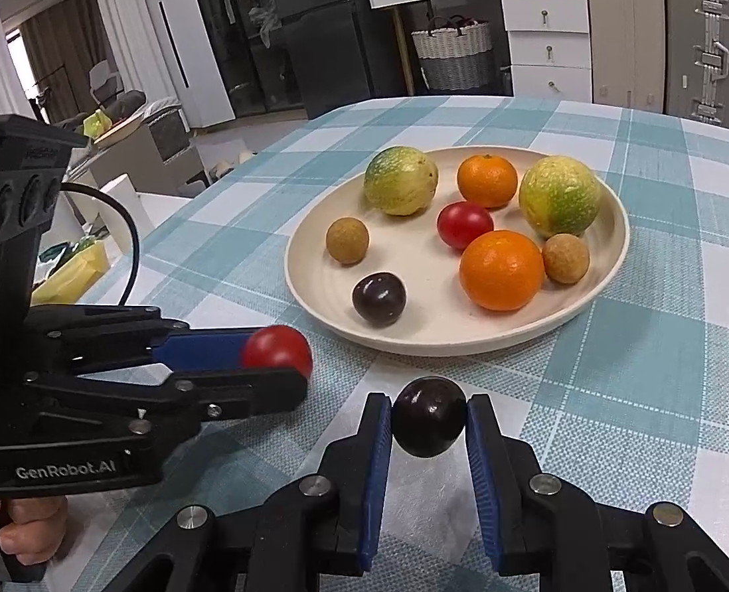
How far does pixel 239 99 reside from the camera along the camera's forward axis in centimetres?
267.2

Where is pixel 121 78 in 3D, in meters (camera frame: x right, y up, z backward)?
(-2.190, 1.862, -2.704)

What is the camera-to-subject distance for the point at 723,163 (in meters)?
0.247

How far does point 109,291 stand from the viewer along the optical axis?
1.081 feet

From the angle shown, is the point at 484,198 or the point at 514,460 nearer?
the point at 514,460

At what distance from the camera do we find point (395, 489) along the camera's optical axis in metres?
0.144

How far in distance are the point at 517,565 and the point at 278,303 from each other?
21.3 centimetres

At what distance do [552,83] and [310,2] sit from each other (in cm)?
127.8

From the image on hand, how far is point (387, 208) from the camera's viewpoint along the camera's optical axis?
0.878ft

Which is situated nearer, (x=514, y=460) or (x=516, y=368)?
(x=514, y=460)

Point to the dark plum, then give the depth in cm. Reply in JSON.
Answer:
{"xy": [430, 416], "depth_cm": 11.5}

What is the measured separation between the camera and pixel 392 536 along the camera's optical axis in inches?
5.09

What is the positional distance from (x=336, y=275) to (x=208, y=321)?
9.1cm

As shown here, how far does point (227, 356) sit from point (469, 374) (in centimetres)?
11.1

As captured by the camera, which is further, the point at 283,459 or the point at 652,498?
the point at 283,459

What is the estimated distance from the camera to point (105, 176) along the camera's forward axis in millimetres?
980

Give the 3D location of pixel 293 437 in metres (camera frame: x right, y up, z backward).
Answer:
(-0.033, -0.063, -0.175)

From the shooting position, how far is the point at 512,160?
0.908 feet
